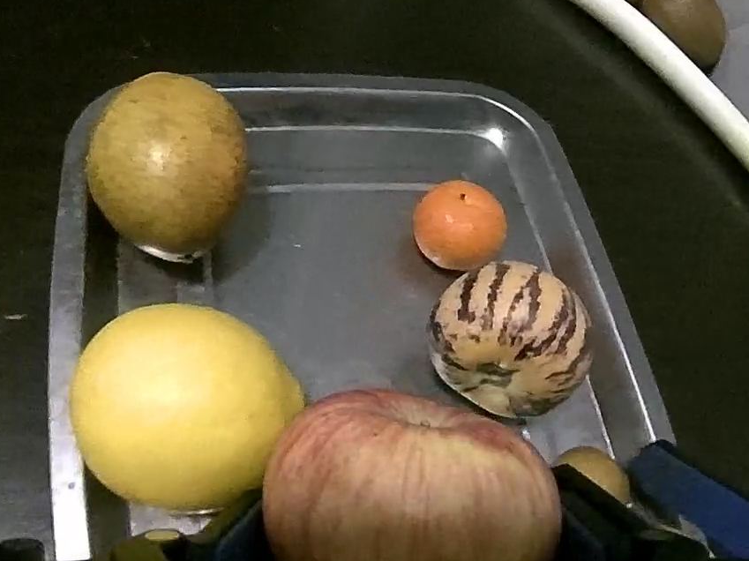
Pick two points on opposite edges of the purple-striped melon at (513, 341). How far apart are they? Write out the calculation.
Actual span ≈ 5.0 cm
Edge pixels: (450, 285), (572, 394)
Apparent span = √((572 - 450)² + (394 - 285)²) = 164 px
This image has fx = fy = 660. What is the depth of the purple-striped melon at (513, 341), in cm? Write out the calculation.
Depth = focal length × actual span / apparent span = 660 × 5.0 / 164 = 20.1 cm
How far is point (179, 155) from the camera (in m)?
0.18
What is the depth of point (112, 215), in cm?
18.8
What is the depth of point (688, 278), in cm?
29.0
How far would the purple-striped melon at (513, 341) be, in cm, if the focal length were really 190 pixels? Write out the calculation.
Depth = focal length × actual span / apparent span = 190 × 5.0 / 164 = 5.8 cm
